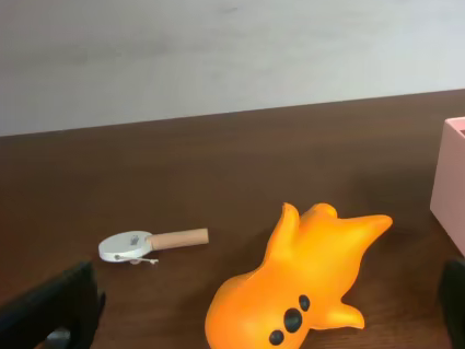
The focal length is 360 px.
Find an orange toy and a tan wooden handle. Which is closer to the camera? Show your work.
Orange toy: at (276, 301), depth: about 21.4 cm
Tan wooden handle: at (190, 237), depth: about 34.1 cm
Depths: 21.4 < 34.1
Closer to the camera: orange toy
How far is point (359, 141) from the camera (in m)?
0.495
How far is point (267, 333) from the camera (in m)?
0.203
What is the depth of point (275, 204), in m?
0.394
